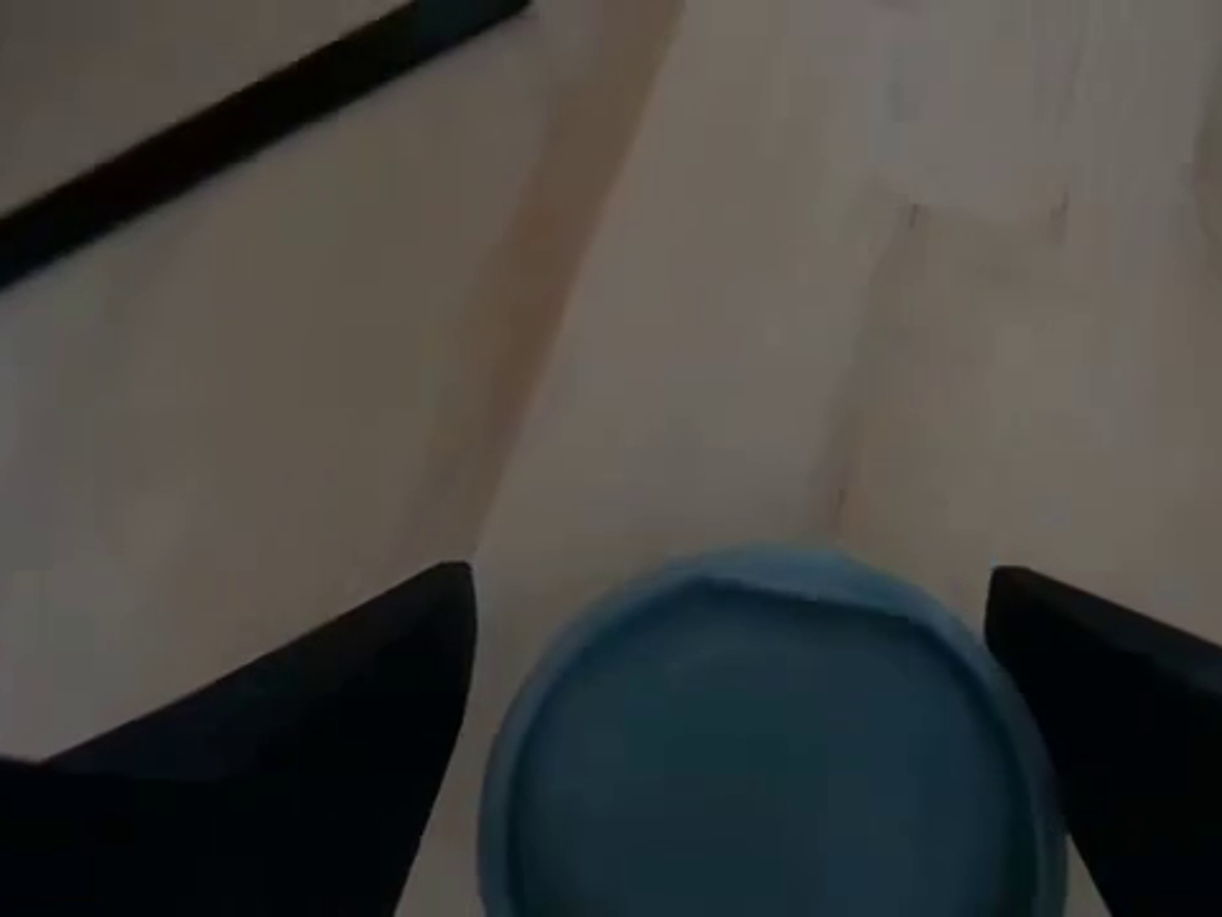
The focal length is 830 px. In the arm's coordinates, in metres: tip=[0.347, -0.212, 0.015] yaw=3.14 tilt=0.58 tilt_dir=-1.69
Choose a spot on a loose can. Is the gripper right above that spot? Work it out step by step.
Loose can: at (767, 739)
Going straight down, the gripper lands at: (746, 610)
Error right in the picture ≈ 0.001 m
Error up in the picture ≈ -0.016 m
Picture right, in the arm's axes = (cos(yaw), sin(yaw)) = (cos(3.14), sin(3.14)) = (-1.000, 0.002)
Picture up, in the arm's axes = (-sin(yaw), cos(yaw)) = (-0.002, -1.000)
Move = error right * picture right + error up * picture up = 0.001 * (-1.000, 0.002) + (-0.016) * (-0.002, -1.000) = (-0.001, 0.016) m
Target = tip + move = (0.347, -0.212) + (-0.001, 0.016) = (0.346, -0.196) m
Length of the move = sqrt((-0.001)^2 + 0.016^2) = 0.016 m
Lined up (within 0.02 m)? 0.016 < 0.02, so yes
